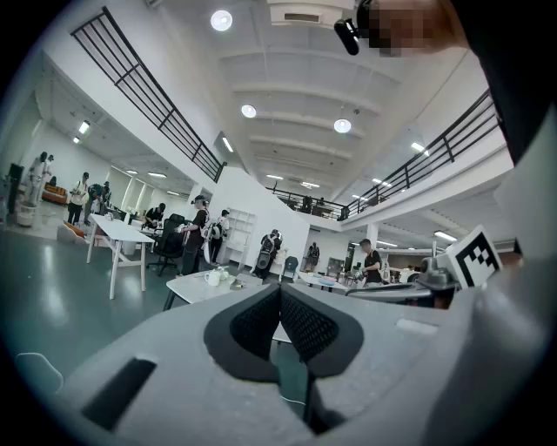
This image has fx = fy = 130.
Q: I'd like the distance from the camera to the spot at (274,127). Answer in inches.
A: 221.1 in
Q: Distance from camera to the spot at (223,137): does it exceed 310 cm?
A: yes
